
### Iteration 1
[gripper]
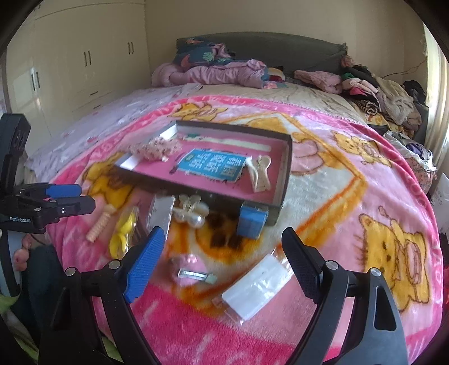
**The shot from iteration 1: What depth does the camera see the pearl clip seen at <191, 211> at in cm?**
22 cm


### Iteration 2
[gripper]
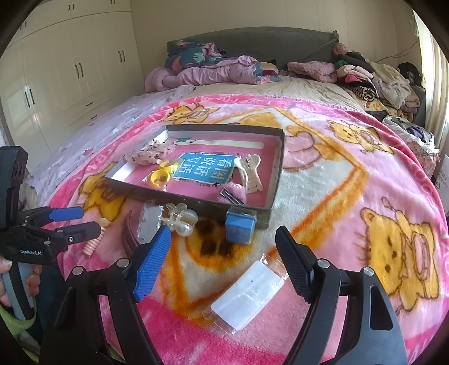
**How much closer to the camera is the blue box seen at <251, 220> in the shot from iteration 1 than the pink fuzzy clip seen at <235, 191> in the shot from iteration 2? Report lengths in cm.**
3 cm


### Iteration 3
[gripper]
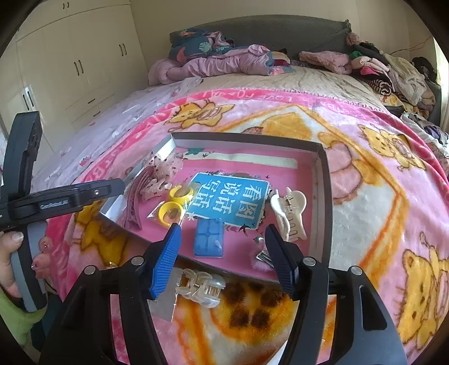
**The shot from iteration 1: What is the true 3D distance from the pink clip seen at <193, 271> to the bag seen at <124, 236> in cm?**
11 cm

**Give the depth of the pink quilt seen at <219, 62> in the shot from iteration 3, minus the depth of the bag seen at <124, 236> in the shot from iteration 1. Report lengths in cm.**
86 cm

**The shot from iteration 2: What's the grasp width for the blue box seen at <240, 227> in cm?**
3 cm

